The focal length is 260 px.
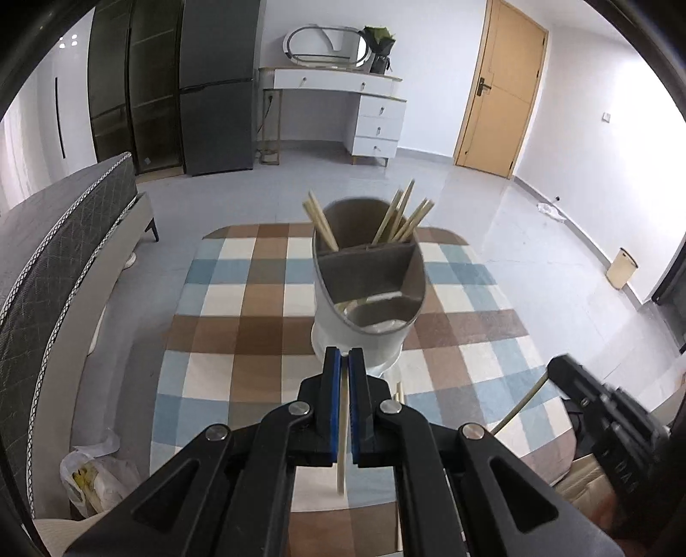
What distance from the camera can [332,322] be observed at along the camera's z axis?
0.24m

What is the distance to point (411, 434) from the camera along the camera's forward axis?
0.213 feet

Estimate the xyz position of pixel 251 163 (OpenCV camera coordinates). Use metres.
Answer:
(-0.617, -0.877, 1.567)

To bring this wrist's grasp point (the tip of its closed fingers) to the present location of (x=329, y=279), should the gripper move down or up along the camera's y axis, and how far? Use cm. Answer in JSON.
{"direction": "up", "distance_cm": 4.7}

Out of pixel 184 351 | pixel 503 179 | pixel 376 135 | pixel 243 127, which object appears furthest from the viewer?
pixel 503 179

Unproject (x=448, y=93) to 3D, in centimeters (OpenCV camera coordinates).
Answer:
(98.1, -184.1, 178.7)

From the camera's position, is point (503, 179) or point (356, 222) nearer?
point (356, 222)

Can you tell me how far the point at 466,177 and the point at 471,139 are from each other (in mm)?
523

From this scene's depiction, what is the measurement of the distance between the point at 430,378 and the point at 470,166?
2869mm

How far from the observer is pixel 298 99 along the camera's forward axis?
1701mm

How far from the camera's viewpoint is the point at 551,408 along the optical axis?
0.29 metres

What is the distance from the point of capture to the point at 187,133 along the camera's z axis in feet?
4.12

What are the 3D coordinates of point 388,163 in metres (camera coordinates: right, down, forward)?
(0.385, -1.070, 1.991)

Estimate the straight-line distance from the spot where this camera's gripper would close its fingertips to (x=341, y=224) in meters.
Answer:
0.16

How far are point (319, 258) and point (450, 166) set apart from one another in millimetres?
2672

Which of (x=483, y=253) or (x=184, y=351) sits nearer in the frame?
(x=184, y=351)

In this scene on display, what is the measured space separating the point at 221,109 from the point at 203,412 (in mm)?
1695

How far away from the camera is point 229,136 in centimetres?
137.7

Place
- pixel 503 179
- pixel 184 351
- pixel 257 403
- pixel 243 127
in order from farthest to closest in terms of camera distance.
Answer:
1. pixel 503 179
2. pixel 243 127
3. pixel 184 351
4. pixel 257 403

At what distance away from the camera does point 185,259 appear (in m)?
0.93

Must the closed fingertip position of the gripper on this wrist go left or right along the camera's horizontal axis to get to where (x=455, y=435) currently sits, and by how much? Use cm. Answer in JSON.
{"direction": "right", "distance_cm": 3.5}

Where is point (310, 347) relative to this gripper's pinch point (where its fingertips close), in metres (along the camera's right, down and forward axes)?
(-0.041, 0.037, 0.207)

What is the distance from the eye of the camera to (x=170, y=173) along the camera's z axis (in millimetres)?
1479

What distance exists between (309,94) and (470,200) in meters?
1.52

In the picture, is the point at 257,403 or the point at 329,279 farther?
the point at 257,403

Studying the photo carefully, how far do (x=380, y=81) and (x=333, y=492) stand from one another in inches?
77.23

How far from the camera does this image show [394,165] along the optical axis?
197.6 centimetres
